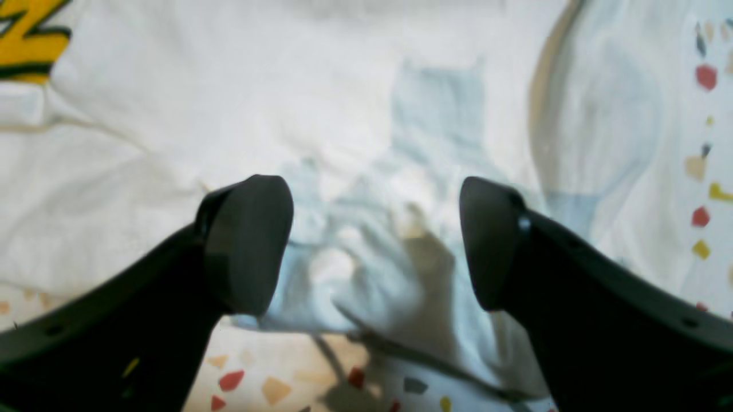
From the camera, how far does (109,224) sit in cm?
14.5

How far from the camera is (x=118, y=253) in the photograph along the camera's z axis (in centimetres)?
14.5

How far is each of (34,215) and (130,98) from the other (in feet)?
0.234

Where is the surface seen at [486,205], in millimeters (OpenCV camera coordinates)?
(35, 0, 93)

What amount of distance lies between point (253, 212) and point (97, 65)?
129 millimetres

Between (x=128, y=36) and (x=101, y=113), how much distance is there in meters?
0.038

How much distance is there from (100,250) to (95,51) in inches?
3.62

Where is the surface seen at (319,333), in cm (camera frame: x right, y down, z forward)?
(-2.2, 6.0, 14.7)

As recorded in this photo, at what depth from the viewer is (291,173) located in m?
0.150

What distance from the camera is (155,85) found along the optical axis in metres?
0.147

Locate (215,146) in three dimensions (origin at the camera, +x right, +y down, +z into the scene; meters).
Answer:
(-0.072, -0.029, 0.149)

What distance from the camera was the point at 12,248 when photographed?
0.145 metres

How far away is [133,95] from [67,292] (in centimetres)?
9.5

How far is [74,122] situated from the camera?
0.476 feet

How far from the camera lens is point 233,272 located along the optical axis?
0.078 meters

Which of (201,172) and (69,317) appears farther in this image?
(201,172)

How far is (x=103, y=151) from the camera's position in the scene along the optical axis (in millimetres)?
145

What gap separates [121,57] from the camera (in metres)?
0.145

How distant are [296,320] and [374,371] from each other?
0.044m
